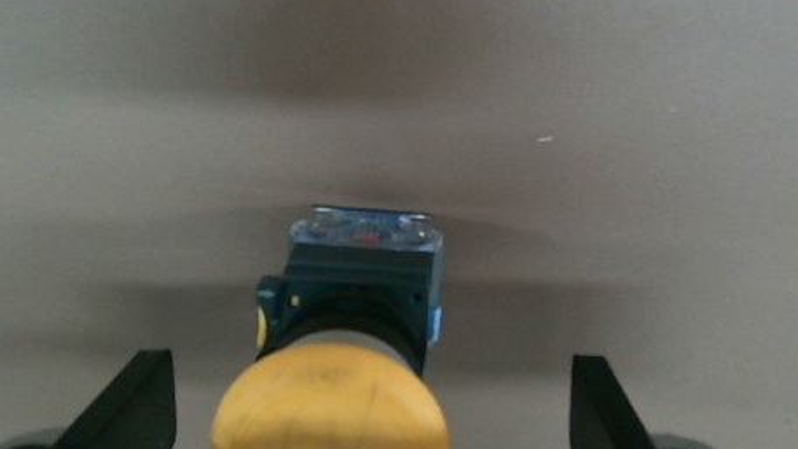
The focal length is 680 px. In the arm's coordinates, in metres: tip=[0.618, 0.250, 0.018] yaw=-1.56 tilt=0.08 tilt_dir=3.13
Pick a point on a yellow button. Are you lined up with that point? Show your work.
Yellow button: pixel (329, 446)
Spot straight below the gripper: (383, 329)
Error right in the picture ≈ -0.004 m
Error up in the picture ≈ 0.022 m (as if seen from straight overhead; perspective puts the point's pixel below the landing spot)
Picture right, in the arm's axes = (cos(yaw), sin(yaw)) = (cos(-1.56), sin(-1.56)) = (0.011, -1.000)
Picture up, in the arm's axes = (-sin(yaw), cos(yaw)) = (1.000, 0.011)
Move = error right × picture right + error up × picture up = -0.004 × (0.011, -1.000) + 0.022 × (1.000, 0.011) = (0.022, 0.004) m
New position = tip + move = (0.618, 0.250) + (0.022, 0.004) = (0.640, 0.254) m
Distance to move = √(0.022² + 0.004²) = 0.022 m
Lined up (within 0.02 m)? 0.022 ≥ 0.02, so no
